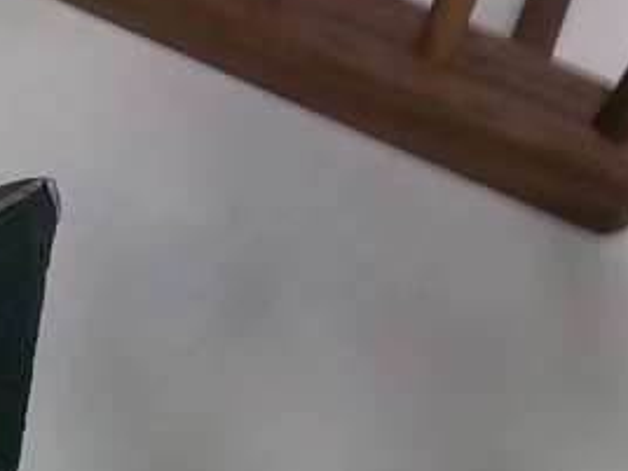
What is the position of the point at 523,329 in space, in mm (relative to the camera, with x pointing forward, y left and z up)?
(172, -38, -17)

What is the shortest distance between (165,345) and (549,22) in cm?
11.2

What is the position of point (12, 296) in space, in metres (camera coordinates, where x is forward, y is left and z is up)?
(0.088, 0.029, -0.006)

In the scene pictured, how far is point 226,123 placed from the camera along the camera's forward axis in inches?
7.42

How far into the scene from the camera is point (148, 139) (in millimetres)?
184

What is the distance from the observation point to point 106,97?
0.617ft

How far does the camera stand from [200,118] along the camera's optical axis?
188mm

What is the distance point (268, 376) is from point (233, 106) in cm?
6.0

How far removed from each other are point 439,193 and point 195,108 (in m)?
0.053

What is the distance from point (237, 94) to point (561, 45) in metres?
0.079

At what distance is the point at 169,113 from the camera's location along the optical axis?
18.8cm

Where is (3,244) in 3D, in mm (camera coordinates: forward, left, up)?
(86, 29, -1)

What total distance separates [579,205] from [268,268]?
0.207 ft

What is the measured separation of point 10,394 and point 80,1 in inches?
5.16

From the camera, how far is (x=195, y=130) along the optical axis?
0.613ft

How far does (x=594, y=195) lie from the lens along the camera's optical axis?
181 mm

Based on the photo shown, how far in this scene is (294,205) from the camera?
0.592 ft

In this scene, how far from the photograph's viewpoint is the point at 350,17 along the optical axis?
0.185 m
